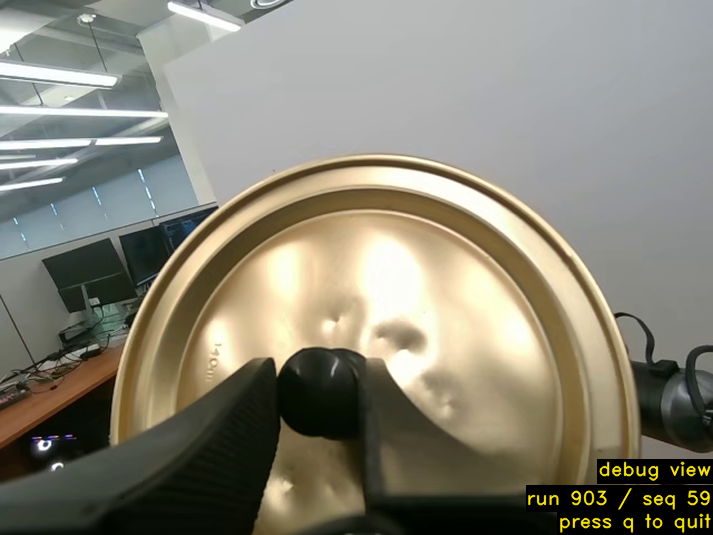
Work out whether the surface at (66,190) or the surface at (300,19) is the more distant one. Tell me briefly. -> It's the surface at (66,190).
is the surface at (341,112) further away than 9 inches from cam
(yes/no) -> Yes.
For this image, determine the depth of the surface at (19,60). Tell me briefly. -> Somewhere near 138.2 inches.
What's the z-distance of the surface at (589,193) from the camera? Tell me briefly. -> Depth: 21.1 inches.
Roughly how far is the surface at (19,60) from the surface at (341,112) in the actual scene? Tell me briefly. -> Best guess: 168.7 inches.
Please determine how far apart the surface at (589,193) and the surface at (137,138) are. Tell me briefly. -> 181.3 inches or so.
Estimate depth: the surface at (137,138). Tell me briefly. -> 166.1 inches.
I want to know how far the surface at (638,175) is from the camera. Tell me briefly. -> Roughly 20.2 inches.
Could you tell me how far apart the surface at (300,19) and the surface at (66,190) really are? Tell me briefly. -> About 165.3 inches, straight-line.
